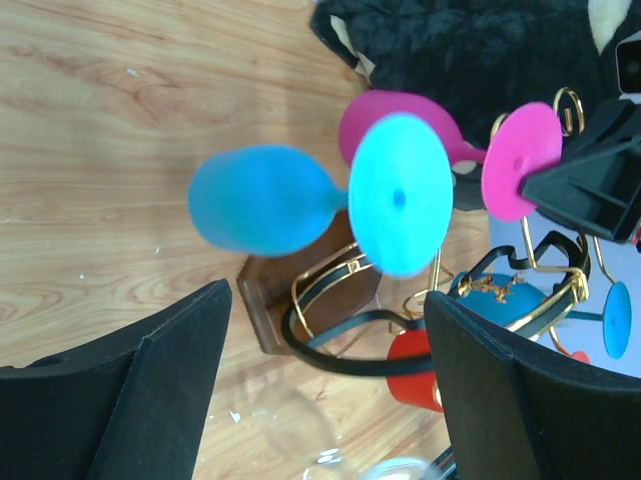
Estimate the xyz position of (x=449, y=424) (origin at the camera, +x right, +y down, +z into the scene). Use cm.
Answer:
(3.7, 5.4, 11.6)

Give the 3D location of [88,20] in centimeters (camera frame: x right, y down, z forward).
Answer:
(-20.0, -18.8, 32.4)

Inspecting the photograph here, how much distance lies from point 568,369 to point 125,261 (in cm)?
34.6

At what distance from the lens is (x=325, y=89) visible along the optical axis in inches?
19.97

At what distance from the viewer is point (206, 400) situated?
12.4cm

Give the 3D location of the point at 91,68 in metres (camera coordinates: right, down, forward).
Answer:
(-0.198, -0.148, 0.325)

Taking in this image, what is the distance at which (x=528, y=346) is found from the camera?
0.090 metres

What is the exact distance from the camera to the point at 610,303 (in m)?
0.364

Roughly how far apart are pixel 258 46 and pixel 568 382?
0.465 metres

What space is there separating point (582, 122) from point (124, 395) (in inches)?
19.31

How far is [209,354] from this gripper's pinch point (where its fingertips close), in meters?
0.047

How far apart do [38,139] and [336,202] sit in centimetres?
24.4

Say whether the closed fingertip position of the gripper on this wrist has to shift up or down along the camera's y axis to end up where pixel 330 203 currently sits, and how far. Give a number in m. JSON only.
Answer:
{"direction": "up", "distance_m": 0.043}

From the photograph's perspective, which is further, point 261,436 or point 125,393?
point 261,436

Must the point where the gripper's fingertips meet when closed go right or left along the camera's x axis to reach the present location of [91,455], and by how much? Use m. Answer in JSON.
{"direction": "left", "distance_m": 0.041}

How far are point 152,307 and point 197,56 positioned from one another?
25.0 cm

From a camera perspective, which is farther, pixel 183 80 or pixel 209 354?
pixel 183 80

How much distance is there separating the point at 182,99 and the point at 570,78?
40.7 centimetres

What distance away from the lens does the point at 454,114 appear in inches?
18.89

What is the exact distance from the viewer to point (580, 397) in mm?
56

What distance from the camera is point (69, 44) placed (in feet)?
1.032

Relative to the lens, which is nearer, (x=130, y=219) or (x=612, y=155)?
(x=612, y=155)

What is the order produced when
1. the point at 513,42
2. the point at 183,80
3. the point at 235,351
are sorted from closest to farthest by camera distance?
the point at 183,80
the point at 235,351
the point at 513,42

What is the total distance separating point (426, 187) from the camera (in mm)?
194

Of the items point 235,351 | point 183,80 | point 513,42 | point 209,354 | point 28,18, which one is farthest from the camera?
point 513,42

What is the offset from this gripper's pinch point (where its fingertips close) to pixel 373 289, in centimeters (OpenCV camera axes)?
(6.6, 4.6, 40.0)

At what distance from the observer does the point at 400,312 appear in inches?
23.62
